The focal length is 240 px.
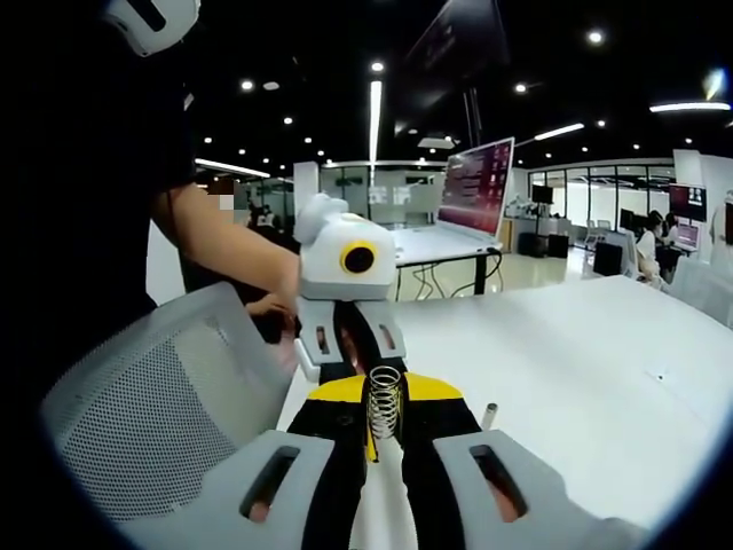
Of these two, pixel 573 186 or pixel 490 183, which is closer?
pixel 490 183

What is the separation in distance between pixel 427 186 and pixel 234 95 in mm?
4020

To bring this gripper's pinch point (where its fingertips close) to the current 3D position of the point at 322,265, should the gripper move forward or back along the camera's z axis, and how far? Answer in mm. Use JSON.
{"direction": "forward", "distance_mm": 50}

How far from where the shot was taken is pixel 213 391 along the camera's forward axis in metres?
0.192

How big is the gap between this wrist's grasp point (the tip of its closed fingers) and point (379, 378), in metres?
0.010

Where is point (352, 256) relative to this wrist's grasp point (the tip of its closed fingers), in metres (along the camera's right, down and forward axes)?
(-0.021, -0.072, 0.051)

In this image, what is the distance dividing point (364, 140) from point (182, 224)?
5.210m

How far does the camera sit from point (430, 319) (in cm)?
51.0

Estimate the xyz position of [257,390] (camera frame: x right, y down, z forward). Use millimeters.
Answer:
(-149, 151, 252)

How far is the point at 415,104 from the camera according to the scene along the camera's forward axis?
125.04 inches

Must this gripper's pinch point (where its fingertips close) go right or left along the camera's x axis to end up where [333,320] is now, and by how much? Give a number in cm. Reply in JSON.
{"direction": "left", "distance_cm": 3.7}

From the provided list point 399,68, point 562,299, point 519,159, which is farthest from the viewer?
point 519,159

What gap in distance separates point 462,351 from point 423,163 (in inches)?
202.21

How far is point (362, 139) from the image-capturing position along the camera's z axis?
184.37 inches

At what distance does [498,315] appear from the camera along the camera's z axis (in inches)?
19.54

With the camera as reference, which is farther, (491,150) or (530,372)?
(491,150)

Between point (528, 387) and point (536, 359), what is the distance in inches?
3.16

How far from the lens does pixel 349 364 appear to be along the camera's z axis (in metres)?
0.160

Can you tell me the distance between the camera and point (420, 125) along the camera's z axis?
3.957 m

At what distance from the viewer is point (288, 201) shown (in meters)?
5.125

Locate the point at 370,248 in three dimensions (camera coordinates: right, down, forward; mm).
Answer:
(-4, -16, 177)

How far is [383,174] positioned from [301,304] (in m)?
5.116

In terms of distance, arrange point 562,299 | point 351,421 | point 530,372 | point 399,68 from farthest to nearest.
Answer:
point 399,68
point 562,299
point 530,372
point 351,421

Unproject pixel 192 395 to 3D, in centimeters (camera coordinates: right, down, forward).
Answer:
(-18.2, 12.6, 16.5)

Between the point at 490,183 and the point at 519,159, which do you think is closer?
the point at 490,183

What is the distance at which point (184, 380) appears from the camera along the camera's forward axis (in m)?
0.166

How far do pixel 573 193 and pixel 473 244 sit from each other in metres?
5.868
